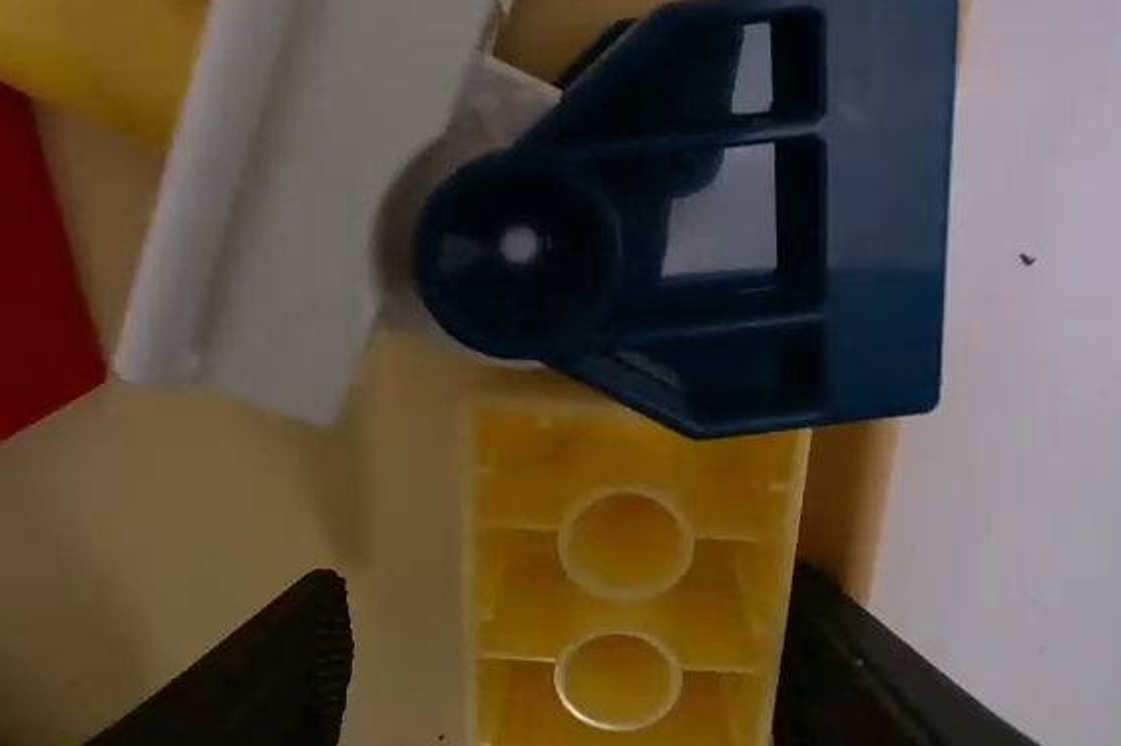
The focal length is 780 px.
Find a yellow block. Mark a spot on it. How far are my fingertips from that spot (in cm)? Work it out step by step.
Where the fingertips would meet: at (558, 609), depth ≈ 9.5 cm
Yellow block: at (628, 607), depth ≈ 8.0 cm
Ahead = object depth - fingertip depth = 8.0 - 9.5 = -1.5 cm
Right of the fingertips ≈ 0.7 cm
Down from the fingertips ≈ -0.6 cm
Total distance = √(ahead² + right² + down²) = √((-1.5)² + 0.7² + (-0.6)²) = 1.8 cm
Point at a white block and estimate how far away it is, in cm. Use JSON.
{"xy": [329, 104], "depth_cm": 5.0}
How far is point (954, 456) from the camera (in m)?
0.10
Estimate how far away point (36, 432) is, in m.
0.10
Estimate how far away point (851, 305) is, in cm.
5.8
